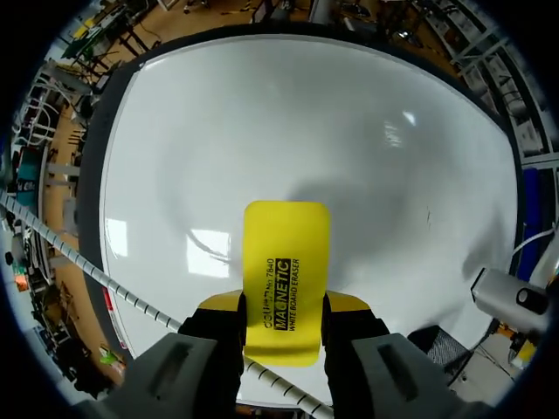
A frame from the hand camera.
Please give distance of the spot at [368, 158] from the spot at [225, 179]. Measure in mm.

approximately 145 mm

Could you estimate how far the spot at [225, 179] is from the camera in mm?

approximately 172 mm

Estimate the camera's range to the spot at [343, 75]. Measure in mm.

approximately 166 mm

Distance from camera: which is greater, the spot at [245, 339] or the spot at [368, 158]?

the spot at [368, 158]

How long would a straight line from the spot at [245, 339] to the spot at [270, 93] be in mm?

approximately 217 mm

Depth of the spot at [270, 93] from the viewer in mm?

approximately 168 mm

distance from camera to the spot at [372, 156] in mm?

approximately 169 mm

